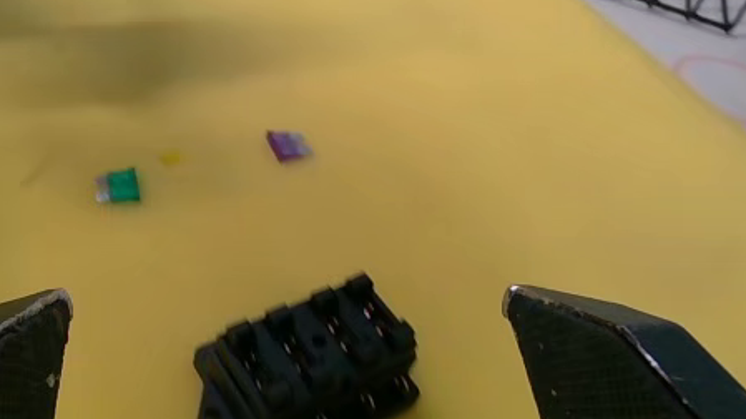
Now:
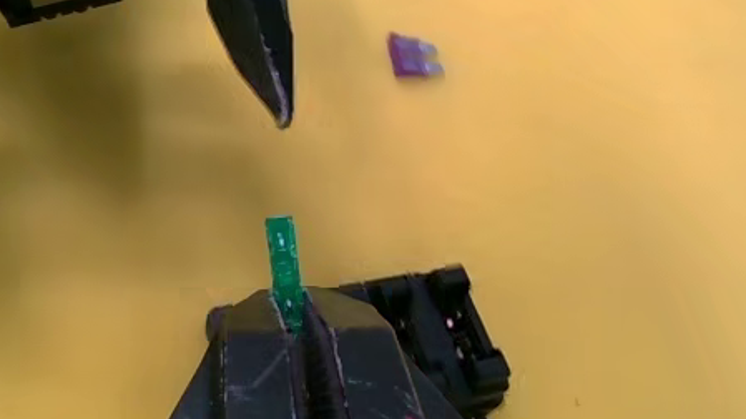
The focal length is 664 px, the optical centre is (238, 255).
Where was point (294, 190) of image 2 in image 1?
[230, 253]
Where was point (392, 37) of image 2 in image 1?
[270, 133]
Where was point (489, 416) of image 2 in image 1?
[411, 377]
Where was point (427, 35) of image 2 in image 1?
[294, 129]
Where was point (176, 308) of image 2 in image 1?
[169, 353]
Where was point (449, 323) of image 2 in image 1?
[366, 312]
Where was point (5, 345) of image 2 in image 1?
hidden
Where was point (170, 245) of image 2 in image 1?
[150, 310]
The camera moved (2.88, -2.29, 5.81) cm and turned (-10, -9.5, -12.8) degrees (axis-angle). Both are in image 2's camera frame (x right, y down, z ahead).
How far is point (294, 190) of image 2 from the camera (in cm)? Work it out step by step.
Same point in image 1: (230, 253)
Lens distortion: small
With the camera's turn undone = (230, 253) rotated by (10, 9.5, 12.8) degrees = (355, 147)
Shift in x = 355 − 294 = 61 px
Pixels from centre = 355 − 238 = 117 px
Depth = (focal length × move right − pixels from centre × move ahead) / shift = (664 × 2.88 − 117 × 5.81) / 61 = (1912.32 − 679.77) / 61 = 1232.55 / 61 = 20.2 cm
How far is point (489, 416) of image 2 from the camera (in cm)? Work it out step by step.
Same point in image 1: (411, 377)
Lens distortion: small
With the camera's turn undone = (411, 377) rotated by (10, 9.5, 12.8) degrees = (509, 313)
Shift in y = 313 − 416 = -103 px
Pixels from centre = 313 − 255 = 58 px
Depth = (focal length × move down − pixels from centre × move ahead) / shift = (664 × (-2.29) − 58 × 5.81) / (-103) = (-1520.56 − 336.98) / (-103) = -1857.54 / (-103) = 18.0 cm
